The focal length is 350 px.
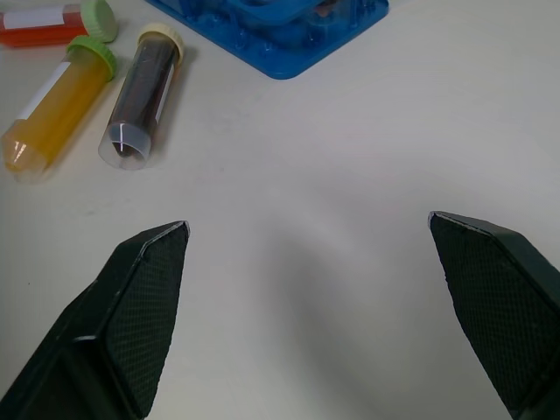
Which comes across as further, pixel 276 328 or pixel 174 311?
pixel 276 328

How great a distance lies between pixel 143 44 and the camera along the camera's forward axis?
0.255 m

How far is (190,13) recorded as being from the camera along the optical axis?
294 mm

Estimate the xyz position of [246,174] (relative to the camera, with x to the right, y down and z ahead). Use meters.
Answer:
(-0.018, -0.020, 0.209)

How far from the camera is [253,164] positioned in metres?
0.213

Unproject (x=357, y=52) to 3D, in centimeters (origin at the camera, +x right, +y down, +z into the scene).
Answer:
(6.2, -12.0, 26.5)

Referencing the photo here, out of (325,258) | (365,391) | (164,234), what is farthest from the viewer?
(325,258)

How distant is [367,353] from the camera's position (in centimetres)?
13.6

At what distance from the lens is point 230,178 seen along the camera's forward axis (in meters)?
0.208

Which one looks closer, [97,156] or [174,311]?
[174,311]

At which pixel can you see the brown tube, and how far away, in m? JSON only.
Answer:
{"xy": [145, 94], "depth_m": 0.225}

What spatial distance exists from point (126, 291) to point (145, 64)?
0.224 m

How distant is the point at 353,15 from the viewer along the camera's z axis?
0.266 metres

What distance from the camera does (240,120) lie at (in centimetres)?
23.8

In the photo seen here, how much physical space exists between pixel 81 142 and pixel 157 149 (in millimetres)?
59

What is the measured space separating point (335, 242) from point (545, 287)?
11.4 cm

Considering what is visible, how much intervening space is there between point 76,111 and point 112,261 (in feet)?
0.705

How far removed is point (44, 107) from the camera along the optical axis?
0.726 feet
